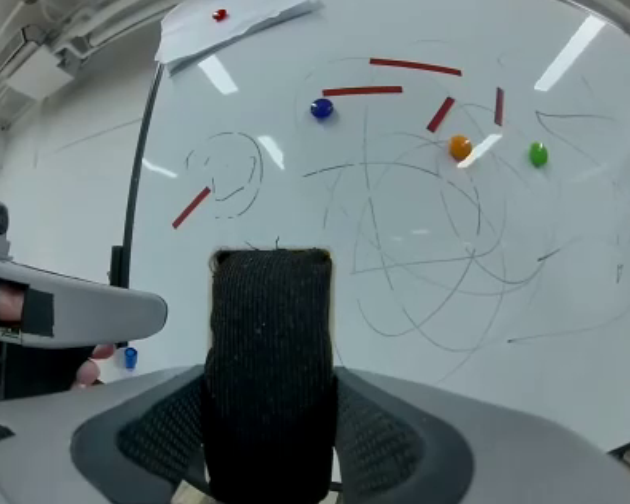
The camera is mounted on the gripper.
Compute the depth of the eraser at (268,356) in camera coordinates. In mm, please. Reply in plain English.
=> The estimated depth of the eraser at (268,356) from the camera is 95 mm.
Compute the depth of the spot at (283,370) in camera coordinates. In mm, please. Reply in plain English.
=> The estimated depth of the spot at (283,370) from the camera is 94 mm.
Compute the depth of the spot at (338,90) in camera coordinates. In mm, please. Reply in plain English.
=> The estimated depth of the spot at (338,90) from the camera is 294 mm.
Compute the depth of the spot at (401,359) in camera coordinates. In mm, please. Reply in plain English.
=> The estimated depth of the spot at (401,359) from the camera is 266 mm.
